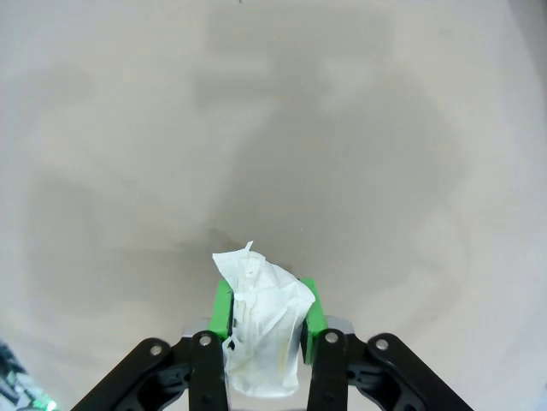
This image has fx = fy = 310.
(1) Could you estimate how far the paper near [261, 330] is from the camera?
Solution: 11.8cm
(2) how far away is the spot at [123, 341] from the camera in this shot
Solution: 18.4cm
(3) What distance separates the spot at [378, 203] from the camera?
Solution: 14.4cm
(4) How far back from the lens is the spot at [117, 163]?
Solution: 13.8cm
(5) What is the direct line distance between the spot at [79, 321] and the paper near [261, 330]?
Solution: 15.0cm
(6) How far away from the viewer does the spot at [479, 254] sit?
Solution: 15.5cm
(7) Say which is more distant from the camera: the spot at [79, 321] or the spot at [145, 32].
Solution: the spot at [79, 321]
